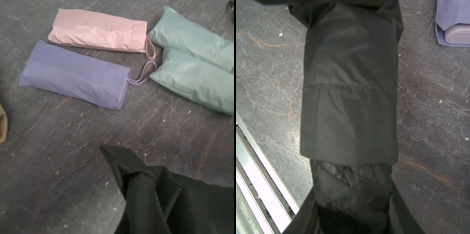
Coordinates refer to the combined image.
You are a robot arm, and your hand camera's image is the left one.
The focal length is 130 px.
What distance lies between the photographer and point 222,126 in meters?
0.210

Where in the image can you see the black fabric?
[175,192]

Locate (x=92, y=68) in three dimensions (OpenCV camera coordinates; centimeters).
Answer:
(-3.7, -7.3, 21.9)

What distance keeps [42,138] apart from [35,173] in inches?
1.95

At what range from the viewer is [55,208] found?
0.678 feet

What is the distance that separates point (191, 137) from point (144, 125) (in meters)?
0.085

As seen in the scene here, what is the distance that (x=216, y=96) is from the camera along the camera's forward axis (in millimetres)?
192

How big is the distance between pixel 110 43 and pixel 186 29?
0.469 ft

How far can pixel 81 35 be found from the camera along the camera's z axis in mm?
242

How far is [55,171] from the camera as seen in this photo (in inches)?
8.66

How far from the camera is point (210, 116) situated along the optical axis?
0.710 feet

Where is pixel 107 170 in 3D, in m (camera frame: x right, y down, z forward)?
(-0.013, 0.078, 0.212)

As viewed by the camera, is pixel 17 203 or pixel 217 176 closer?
pixel 217 176

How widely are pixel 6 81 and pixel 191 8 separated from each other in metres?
0.426

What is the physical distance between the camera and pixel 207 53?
0.702 feet

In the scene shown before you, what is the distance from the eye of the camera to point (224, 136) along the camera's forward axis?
0.205 metres

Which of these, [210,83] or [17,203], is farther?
[17,203]

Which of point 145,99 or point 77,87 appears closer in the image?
point 77,87
